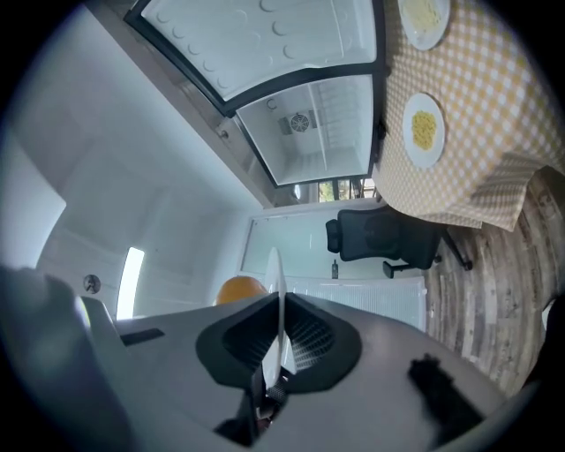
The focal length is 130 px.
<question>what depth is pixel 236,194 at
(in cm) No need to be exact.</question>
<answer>Looks like 209 centimeters.</answer>
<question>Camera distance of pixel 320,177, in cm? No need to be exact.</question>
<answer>Close to 56 centimeters.</answer>
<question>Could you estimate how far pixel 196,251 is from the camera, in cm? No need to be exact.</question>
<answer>254 centimeters.</answer>
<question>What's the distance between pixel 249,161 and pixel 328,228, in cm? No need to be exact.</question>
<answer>They're about 383 centimeters apart.</answer>
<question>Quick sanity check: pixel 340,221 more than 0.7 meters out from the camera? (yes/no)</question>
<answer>yes</answer>
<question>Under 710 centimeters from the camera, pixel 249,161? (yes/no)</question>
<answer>yes</answer>
